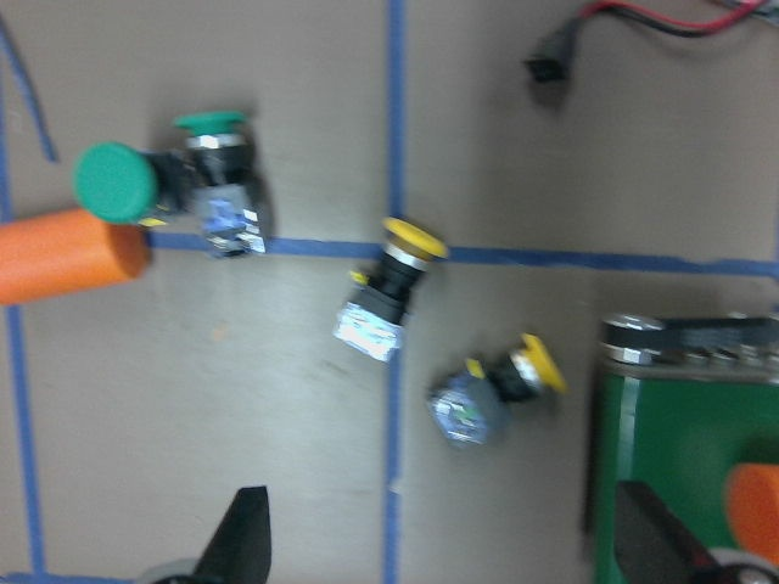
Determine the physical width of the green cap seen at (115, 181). Approx. 1.5 inches
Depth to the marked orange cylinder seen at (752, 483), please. Approx. 11.3 inches
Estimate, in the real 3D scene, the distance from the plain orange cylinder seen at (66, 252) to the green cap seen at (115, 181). Approx. 2.6 inches
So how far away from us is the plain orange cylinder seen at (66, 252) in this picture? Approx. 12.1 inches
